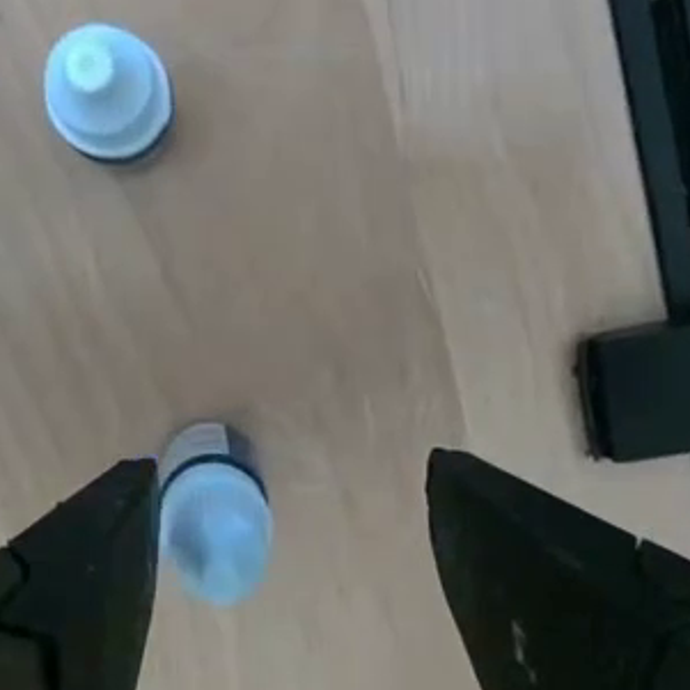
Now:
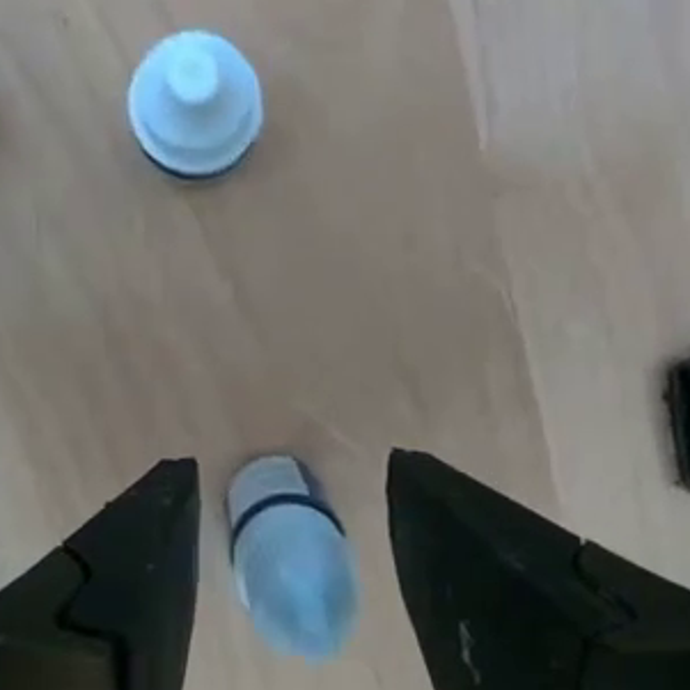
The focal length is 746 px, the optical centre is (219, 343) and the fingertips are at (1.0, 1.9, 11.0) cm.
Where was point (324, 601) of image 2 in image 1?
[237, 550]
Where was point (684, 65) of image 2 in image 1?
[586, 58]
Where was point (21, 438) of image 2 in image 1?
out of view
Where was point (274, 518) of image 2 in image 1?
[198, 475]
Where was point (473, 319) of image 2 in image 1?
[391, 298]
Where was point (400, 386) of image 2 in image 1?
[324, 362]
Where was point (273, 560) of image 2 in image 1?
[194, 513]
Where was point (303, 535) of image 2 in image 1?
[224, 491]
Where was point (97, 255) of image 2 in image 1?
[34, 236]
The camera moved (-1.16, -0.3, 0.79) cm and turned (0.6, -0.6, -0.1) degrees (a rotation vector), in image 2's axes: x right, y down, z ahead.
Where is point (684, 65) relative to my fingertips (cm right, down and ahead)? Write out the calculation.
Same point in image 1: (586, 58)
Lens distortion: small
Corrected for the turn = (586, 58) rotated by (-0.6, 0.6, 0.1) degrees = (595, 66)
Shift in x = 595 − 684 = -89 px
Pixels from centre = 595 − 219 = 376 px
Depth = (focal length × move right − pixels from centre × move ahead) ÷ shift = (746 × (-1.16) − 376 × 0.79) ÷ (-89) = (-865.36 − 297.04) ÷ (-89) = -1162.4 ÷ (-89) = 13.1 cm
Right of the camera = (x − centre x) × depth ÷ focal length = (684 − 219) × 13.1 ÷ 746 = 8.2 cm
Down from the camera = (y − centre y) × depth ÷ focal length = (65 − 343) × 13.1 ÷ 746 = -4.9 cm
Offset = (right, down, depth) − fingertips = (8.2, -4.9, 13.1) − (1.0, 1.9, 11.0) = (7.2, -6.8, 2.1) cm
Between the fingers? no
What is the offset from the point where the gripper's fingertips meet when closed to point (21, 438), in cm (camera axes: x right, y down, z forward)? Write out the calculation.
Same point in image 1: out of view, so can't triangulate
Estimated depth ≈ 13.7 cm
Right of the camera = (x − centre x) × depth ÷ focal length = (21 − 219) × 13.7 ÷ 746 = -3.6 cm
Down from the camera = (y − centre y) × depth ÷ focal length = (438 − 343) × 13.7 ÷ 746 = 1.7 cm
Offset = (right, down, depth) − fingertips = (-3.6, 1.7, 13.7) − (1.0, 1.9, 11.0) = (-4.6, -0.2, 2.7) cm
Between the fingers? no
